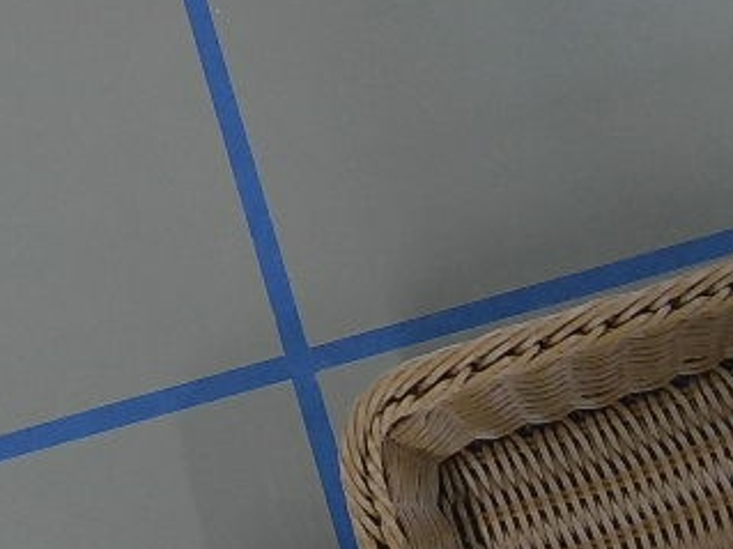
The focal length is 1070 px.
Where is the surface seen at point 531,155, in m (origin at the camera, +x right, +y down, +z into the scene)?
(0.070, -0.051, 0.463)

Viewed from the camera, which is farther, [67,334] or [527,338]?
[67,334]

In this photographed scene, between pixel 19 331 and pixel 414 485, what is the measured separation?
173 millimetres

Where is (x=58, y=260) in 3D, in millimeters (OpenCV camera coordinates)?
(-130, -6, 440)

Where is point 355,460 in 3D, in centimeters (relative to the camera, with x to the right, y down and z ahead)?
(-0.4, 6.3, 36.8)

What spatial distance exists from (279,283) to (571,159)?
0.135 metres

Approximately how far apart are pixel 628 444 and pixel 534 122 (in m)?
0.139

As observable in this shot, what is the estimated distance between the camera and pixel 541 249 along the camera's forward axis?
0.456 meters

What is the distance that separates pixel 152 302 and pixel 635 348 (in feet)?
0.624

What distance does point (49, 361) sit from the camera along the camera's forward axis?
432 millimetres

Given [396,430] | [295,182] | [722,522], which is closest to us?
[396,430]

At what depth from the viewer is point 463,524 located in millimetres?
420

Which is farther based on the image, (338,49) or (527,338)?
(338,49)

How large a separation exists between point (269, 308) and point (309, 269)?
0.023 meters

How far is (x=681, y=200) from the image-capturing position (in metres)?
0.464

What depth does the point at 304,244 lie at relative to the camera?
17.69 inches

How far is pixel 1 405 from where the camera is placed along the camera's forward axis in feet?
1.403

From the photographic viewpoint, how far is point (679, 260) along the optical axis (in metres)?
0.459

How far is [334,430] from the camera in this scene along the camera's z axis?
0.437 meters

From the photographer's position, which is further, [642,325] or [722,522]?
[722,522]

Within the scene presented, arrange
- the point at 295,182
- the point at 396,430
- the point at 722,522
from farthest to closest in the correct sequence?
1. the point at 295,182
2. the point at 722,522
3. the point at 396,430

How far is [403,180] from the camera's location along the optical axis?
45.7 cm

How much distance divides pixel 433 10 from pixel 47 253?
19.9 centimetres
